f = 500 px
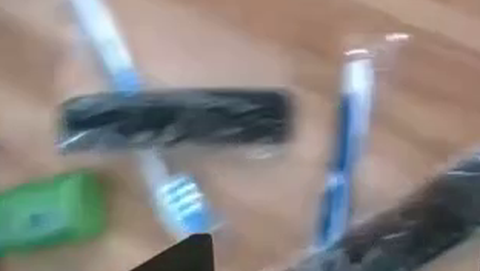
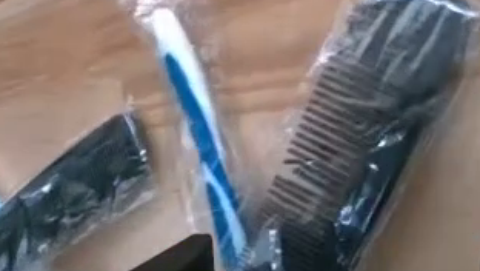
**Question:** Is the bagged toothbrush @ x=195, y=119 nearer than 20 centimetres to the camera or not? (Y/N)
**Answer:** Y

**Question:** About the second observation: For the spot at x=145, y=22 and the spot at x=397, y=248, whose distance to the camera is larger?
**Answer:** spot at x=145, y=22

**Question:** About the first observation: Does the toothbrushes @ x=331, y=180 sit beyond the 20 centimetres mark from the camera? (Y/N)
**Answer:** Y

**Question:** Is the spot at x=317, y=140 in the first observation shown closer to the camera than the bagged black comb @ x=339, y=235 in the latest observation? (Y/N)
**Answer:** N

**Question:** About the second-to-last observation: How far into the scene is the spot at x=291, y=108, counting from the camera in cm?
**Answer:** 24.9

